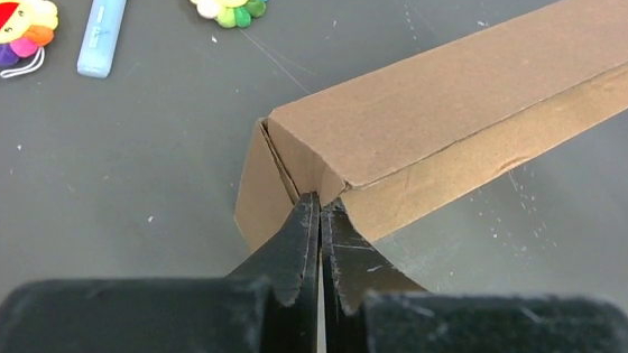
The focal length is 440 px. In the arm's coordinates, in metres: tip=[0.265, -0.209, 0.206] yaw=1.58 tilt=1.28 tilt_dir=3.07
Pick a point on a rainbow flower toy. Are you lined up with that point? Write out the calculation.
Rainbow flower toy: pixel (5, 29)
Where the gripper would land if lowered straight down: (321, 205)
Offset right in the picture: about -0.200 m
Offset up in the picture: about 0.165 m
Picture right, in the arm's axes = (cos(yaw), sin(yaw)) = (cos(1.58), sin(1.58)) = (-0.009, 1.000)
Picture up, in the arm's axes = (-sin(yaw), cos(yaw)) = (-1.000, -0.009)
Move = offset right * picture right + offset up * picture up = -0.200 * (-0.009, 1.000) + 0.165 * (-1.000, -0.009) = (-0.163, -0.201) m
Target = tip + move = (0.265, -0.209) + (-0.163, -0.201) = (0.102, -0.410) m
Length of the move = sqrt((-0.163)^2 + (-0.201)^2) = 0.259 m
Lined up (within 0.02 m)? 0.259 >= 0.02, so no
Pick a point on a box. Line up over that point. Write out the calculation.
Box: pixel (400, 139)
Where the gripper would land if lowered straight down: (321, 205)
Offset right in the picture: about 0.024 m
Offset up in the picture: about 0.020 m
Picture right, in the arm's axes = (cos(yaw), sin(yaw)) = (cos(1.58), sin(1.58)) = (-0.009, 1.000)
Picture up, in the arm's axes = (-sin(yaw), cos(yaw)) = (-1.000, -0.009)
Move = offset right * picture right + offset up * picture up = 0.024 * (-0.009, 1.000) + 0.020 * (-1.000, -0.009) = (-0.020, 0.024) m
Target = tip + move = (0.265, -0.209) + (-0.020, 0.024) = (0.245, -0.185) m
Length of the move = sqrt((-0.020)^2 + 0.024^2) = 0.031 m
Lined up to begin with (within 0.02 m)? 0.031 >= 0.02, so no
